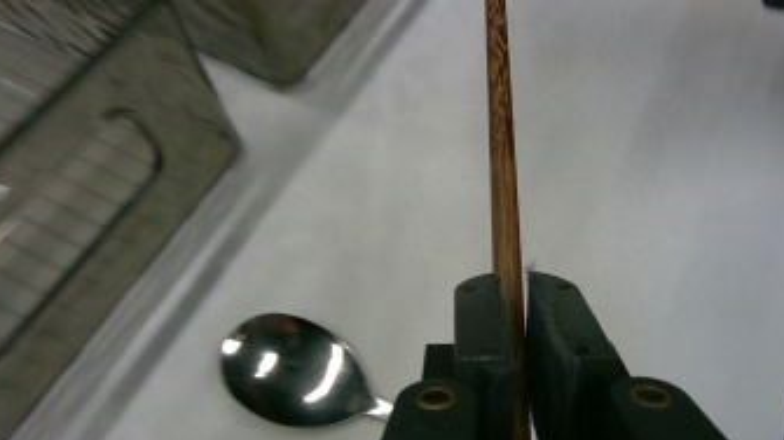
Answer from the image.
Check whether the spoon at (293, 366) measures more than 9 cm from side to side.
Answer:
No.
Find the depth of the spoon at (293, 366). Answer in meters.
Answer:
0.173 m or so.
